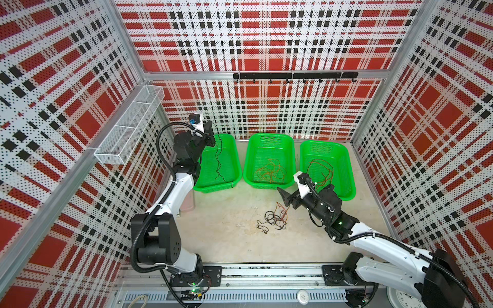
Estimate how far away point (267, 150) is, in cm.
118.0
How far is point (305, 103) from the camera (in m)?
1.073
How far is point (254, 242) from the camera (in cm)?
83.6
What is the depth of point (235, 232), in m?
0.868
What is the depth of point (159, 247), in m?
0.437
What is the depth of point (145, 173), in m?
0.954
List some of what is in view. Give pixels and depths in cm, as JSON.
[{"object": "white wire mesh shelf", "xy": [134, 119], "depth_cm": 79.8}]
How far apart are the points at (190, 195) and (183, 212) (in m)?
0.089
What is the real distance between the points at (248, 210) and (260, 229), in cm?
11.1
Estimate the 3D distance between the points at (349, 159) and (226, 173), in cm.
67.7
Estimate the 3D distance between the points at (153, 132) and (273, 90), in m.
0.690
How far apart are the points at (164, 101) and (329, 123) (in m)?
0.981
